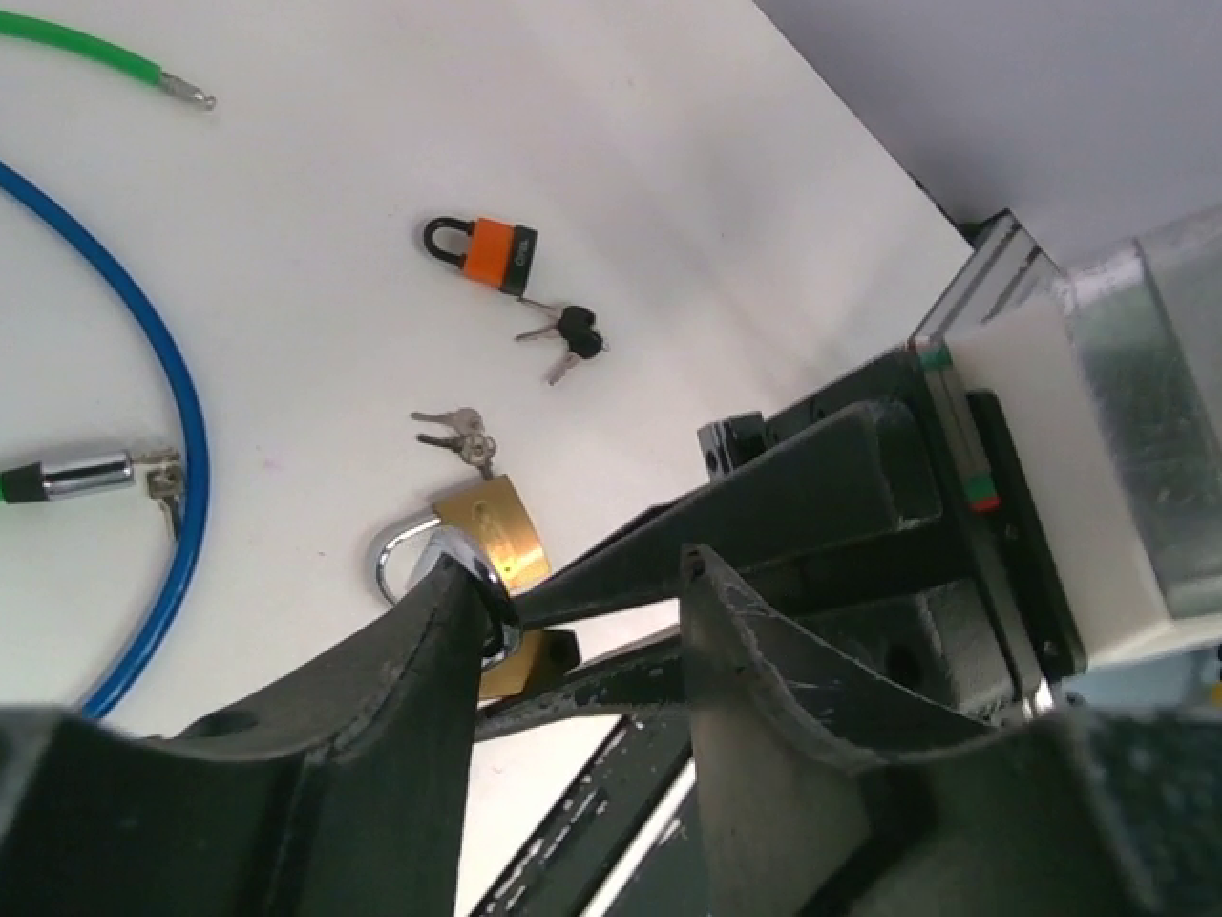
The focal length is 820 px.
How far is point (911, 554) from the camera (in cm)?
13.9
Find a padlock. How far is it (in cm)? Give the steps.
Location: (499, 256)
Opposite edges: (423, 237), (531, 263)
Apparent span = sqrt((531 - 423)^2 + (263 - 237)^2) = 111 px
Physical span ≈ 7.4 cm
Distance from the camera = focal length * physical span / apparent span = 820 * 7.4 / 111 = 54.7 cm
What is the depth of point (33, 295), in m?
0.45
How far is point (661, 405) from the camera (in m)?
0.58
